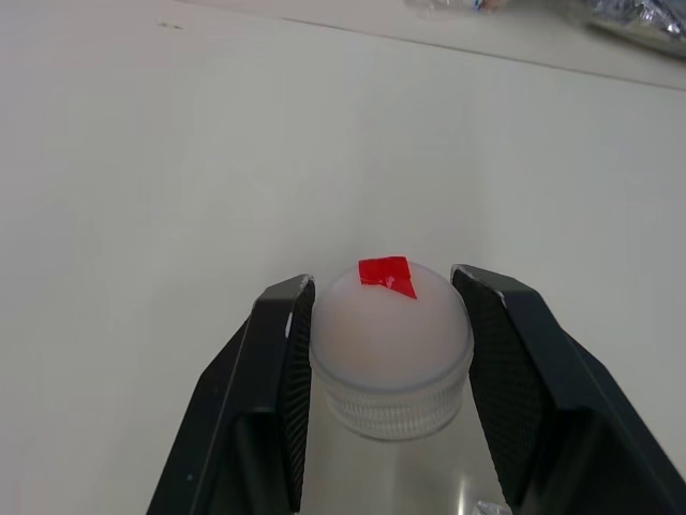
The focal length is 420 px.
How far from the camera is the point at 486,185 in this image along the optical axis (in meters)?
0.175

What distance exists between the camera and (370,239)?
0.502ft

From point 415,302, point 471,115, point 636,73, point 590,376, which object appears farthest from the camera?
point 636,73

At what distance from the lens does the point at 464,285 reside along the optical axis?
3.61 inches

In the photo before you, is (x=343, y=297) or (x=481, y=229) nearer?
(x=343, y=297)

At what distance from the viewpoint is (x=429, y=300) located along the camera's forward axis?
0.086 m

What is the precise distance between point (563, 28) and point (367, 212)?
0.182 m

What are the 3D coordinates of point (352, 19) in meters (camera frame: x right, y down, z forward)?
(0.005, -0.130, 0.233)

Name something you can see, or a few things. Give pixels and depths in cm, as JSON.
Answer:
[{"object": "white cap", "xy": [390, 338], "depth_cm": 8.1}]

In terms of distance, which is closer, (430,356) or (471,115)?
(430,356)

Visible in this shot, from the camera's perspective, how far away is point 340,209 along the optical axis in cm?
15.9

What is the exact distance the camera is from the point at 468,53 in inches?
9.07

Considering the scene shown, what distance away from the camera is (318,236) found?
15.2 cm

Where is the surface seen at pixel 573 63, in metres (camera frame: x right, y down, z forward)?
(0.133, -0.109, 0.239)

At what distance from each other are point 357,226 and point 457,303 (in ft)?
0.242

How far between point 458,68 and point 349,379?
197 mm

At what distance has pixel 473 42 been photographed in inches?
9.24

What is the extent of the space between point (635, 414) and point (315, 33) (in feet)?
0.727
